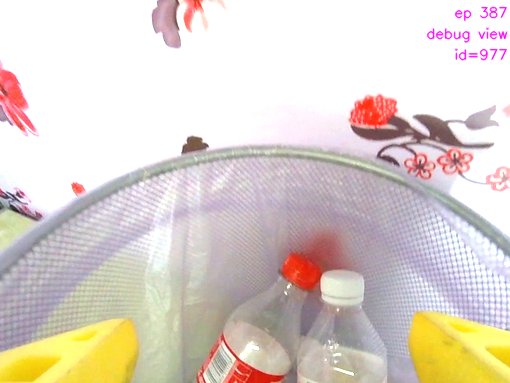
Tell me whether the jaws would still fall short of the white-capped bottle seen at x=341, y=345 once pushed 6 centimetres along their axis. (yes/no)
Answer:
yes
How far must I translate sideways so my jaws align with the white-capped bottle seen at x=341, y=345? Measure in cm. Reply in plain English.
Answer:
Just about 5.2 centimetres right.
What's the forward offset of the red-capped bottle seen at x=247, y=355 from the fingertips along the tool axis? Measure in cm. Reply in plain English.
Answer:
10.7 centimetres along the approach axis.
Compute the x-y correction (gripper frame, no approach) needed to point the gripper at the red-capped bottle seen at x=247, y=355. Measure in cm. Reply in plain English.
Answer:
1.6 centimetres left and 13.6 centimetres down, then it's aligned.
